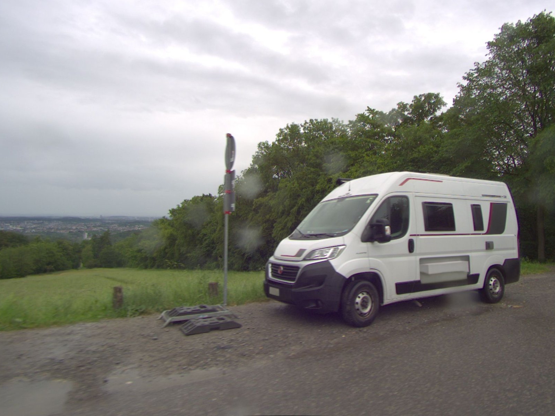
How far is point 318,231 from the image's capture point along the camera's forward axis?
5310 millimetres

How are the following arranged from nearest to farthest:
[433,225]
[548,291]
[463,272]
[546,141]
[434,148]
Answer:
[433,225]
[463,272]
[548,291]
[546,141]
[434,148]

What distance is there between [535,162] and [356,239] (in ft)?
63.9

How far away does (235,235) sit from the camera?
186 ft

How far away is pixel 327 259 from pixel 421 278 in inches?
81.4

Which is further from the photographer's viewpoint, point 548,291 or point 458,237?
point 548,291

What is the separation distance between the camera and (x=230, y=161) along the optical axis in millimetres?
6007

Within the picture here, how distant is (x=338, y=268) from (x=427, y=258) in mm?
1907

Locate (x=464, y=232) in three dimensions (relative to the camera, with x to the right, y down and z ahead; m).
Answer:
(3.54, 0.44, 6.34)

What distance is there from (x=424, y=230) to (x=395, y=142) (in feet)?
83.5

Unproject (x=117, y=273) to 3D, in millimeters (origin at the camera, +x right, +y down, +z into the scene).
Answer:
(-31311, 12244, 67914)

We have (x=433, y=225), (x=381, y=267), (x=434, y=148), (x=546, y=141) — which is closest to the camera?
(x=381, y=267)

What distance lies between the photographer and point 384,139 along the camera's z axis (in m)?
36.1

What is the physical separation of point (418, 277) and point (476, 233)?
5.83 ft

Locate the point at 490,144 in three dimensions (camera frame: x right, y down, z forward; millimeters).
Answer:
(14754, -4249, 23247)

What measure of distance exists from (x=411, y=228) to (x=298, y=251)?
1.99m

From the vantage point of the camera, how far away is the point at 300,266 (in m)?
5.10

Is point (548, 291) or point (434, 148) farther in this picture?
point (434, 148)

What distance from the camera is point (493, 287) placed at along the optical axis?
21.8ft

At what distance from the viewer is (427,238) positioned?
5.81m

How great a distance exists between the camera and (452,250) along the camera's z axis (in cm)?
611

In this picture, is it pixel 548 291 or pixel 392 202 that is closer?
pixel 392 202

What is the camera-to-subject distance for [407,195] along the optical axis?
574 centimetres
